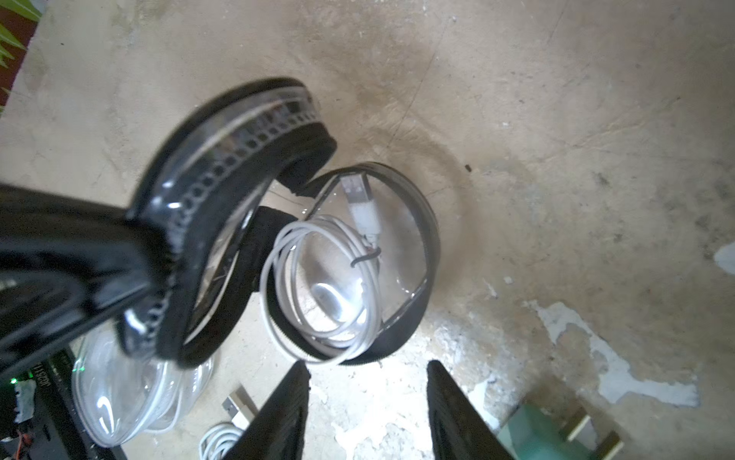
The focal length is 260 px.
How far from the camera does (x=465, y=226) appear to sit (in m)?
0.138

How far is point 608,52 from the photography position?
0.394ft

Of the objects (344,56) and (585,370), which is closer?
(585,370)

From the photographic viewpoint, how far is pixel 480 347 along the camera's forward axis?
134mm

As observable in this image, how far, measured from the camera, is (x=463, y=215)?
0.138 meters

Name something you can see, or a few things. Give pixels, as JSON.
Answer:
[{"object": "coiled white cable", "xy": [318, 286]}]

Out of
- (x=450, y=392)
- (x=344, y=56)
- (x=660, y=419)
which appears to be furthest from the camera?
(x=344, y=56)

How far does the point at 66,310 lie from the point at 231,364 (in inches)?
6.14

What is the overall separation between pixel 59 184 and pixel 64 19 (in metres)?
0.159

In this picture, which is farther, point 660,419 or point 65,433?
point 65,433

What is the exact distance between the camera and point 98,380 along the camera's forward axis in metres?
0.191

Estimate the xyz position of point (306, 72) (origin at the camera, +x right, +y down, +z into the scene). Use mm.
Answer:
(-39, -97, 171)

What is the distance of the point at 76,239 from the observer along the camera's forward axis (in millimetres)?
50

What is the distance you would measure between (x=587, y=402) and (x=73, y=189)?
1.401ft

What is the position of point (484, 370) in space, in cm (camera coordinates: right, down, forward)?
(6.1, 6.8, 13.3)

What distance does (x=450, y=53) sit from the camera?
142 mm

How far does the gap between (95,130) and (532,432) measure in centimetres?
39.1

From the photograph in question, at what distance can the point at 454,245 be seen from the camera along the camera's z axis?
0.139m
